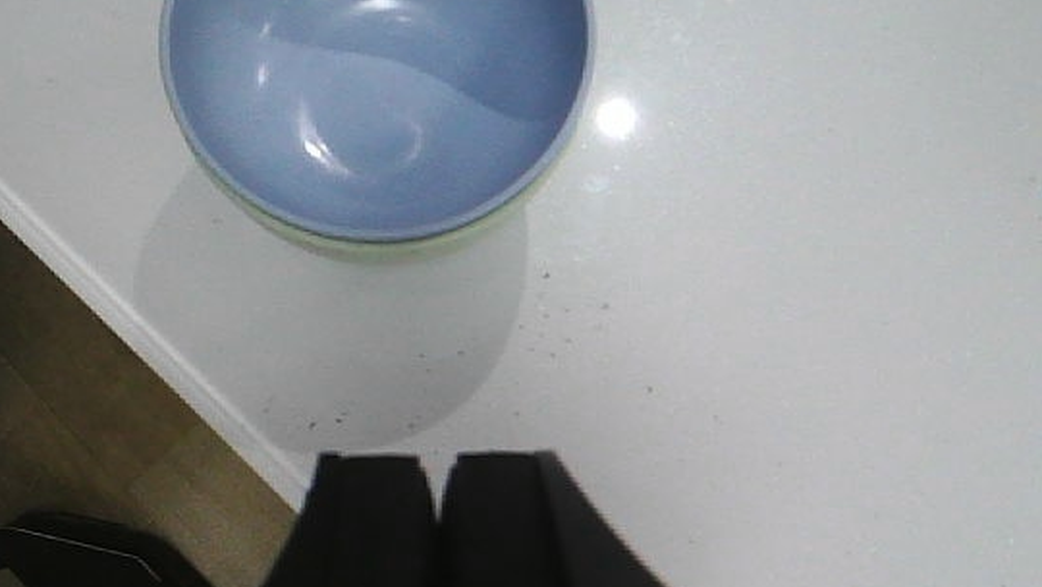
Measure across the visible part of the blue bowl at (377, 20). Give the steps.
Actual span: about 13.3 cm
Edges: (161, 43), (587, 43)
Apparent span = 587 - 161 = 426 px
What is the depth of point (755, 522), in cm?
31.1
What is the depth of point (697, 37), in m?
0.383
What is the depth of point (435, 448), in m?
0.319
